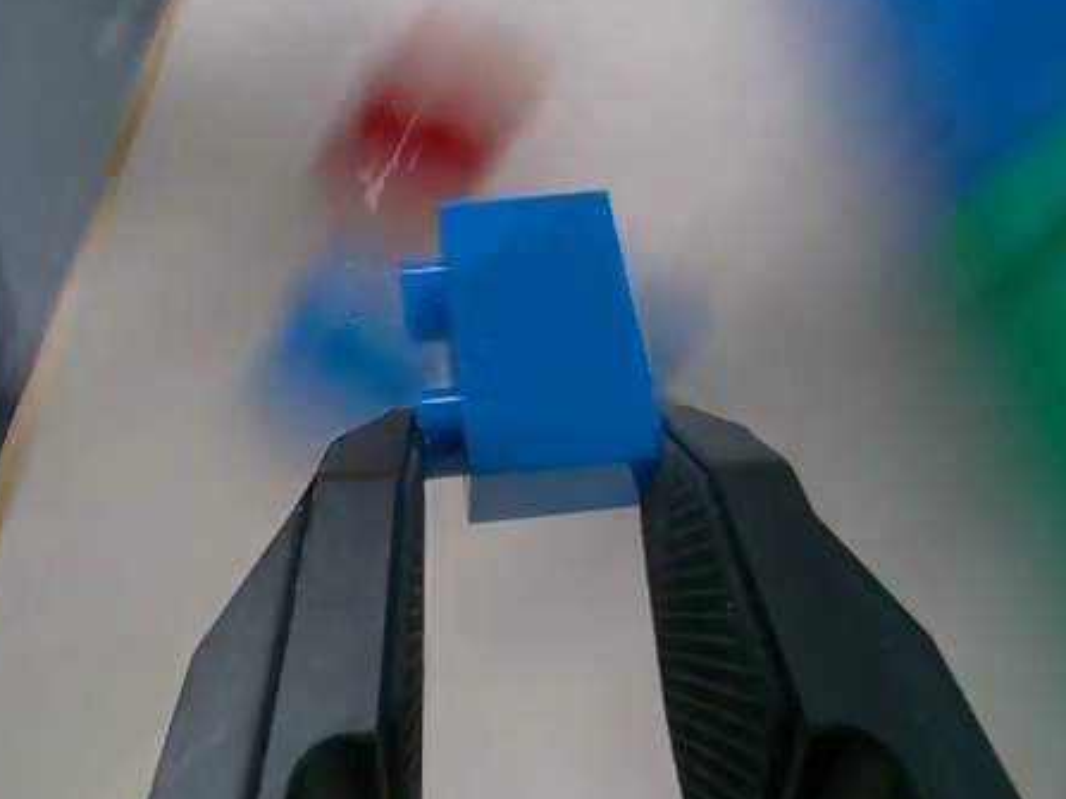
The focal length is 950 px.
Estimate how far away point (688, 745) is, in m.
0.080
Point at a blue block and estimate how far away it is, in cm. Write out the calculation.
Position in the image: (549, 416)
Opposite edges: (509, 199), (552, 511)
Size in the image = √((552 − 509)² + (511 − 199)²) = 315 px
Physical size ≈ 3.3 cm
Distance from the camera = focal length × physical size / size in the image = 950 × 3.3 / 315 = 10.0 cm
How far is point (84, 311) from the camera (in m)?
0.200
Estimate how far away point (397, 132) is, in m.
0.223
